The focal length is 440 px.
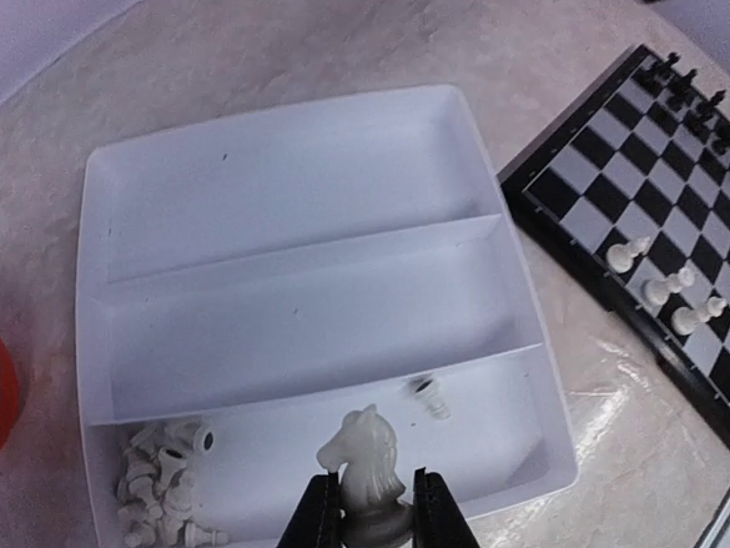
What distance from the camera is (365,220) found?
28.5 centimetres

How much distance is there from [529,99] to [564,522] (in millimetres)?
318

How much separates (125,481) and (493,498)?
0.693ft

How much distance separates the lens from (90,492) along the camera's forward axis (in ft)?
0.619

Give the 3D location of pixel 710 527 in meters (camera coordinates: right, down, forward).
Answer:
(0.254, 0.187, 0.216)

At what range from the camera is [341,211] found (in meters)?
0.287

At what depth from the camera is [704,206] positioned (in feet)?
0.935

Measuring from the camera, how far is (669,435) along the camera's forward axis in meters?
0.241

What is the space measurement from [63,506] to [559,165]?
41.6 cm

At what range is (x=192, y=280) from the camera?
0.256 metres

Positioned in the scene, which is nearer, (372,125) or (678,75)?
(372,125)

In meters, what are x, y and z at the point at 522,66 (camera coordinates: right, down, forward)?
(0.139, -0.183, 0.344)

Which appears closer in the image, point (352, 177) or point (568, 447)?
point (568, 447)

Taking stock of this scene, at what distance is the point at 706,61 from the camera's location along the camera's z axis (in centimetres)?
38.0

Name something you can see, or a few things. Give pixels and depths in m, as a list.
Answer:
- cream knight [368, 455]: 0.090 m
- white tray [281, 161]: 0.299 m

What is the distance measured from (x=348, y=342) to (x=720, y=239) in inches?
12.02

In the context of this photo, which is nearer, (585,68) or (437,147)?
(437,147)

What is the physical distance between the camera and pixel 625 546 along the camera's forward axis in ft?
0.709
